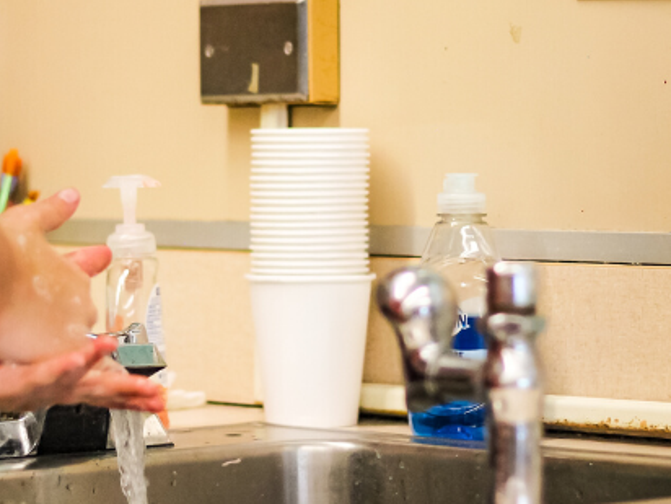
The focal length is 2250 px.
(1) How much jaw opening does the white paper cup at (310,348) require? (Unit: m) Leave out the unit.
Solution: 0.07
(2) Need depth of the white paper cup at (310,348) from the camera. (Unit: m) Leave out the unit.
Solution: 1.46
(3) how far between the white soap dispenser bottle at (132,266) and the white paper cup at (310,348)
(Unit: m) Leave out the unit.
Solution: 0.14
